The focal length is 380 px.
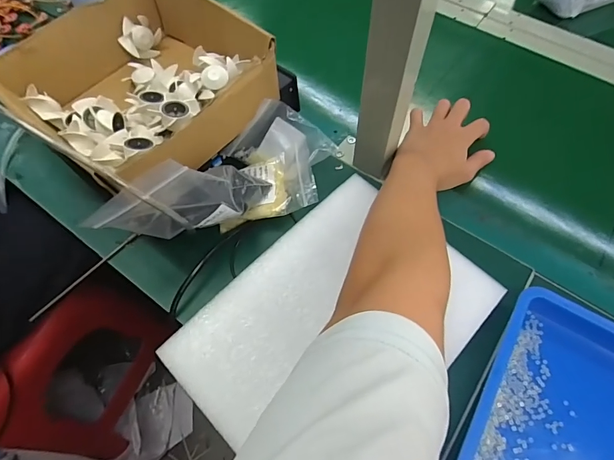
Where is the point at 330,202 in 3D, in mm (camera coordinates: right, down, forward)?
(26, -29, 387)

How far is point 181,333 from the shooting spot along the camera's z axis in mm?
337

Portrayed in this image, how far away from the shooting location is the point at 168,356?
33.0 centimetres

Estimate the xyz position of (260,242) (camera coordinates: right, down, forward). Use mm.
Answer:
(-49, 13, 410)

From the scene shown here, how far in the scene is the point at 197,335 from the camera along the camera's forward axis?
33.3 cm

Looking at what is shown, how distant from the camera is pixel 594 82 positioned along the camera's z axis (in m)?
0.482

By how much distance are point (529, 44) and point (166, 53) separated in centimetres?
52.4

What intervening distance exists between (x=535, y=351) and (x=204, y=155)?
364mm

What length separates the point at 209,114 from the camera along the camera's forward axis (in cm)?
33.7

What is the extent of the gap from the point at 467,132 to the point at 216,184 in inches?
11.81

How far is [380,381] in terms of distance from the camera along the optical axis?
0.489 feet

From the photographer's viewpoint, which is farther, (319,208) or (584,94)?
(584,94)

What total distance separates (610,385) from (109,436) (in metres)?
1.055

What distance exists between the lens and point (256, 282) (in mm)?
351

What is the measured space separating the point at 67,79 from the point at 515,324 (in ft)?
1.674

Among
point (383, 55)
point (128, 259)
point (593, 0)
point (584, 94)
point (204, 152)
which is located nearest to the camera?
point (383, 55)

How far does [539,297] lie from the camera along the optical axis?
13.42 inches

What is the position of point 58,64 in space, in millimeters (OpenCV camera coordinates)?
(-254, -171, 401)

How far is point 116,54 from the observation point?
1.425 feet

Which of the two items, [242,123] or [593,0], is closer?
[242,123]

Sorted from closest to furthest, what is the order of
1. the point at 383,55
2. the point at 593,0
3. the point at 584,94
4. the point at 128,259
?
the point at 383,55
the point at 128,259
the point at 584,94
the point at 593,0

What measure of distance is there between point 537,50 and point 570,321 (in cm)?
42.2

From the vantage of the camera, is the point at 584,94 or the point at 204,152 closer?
the point at 204,152
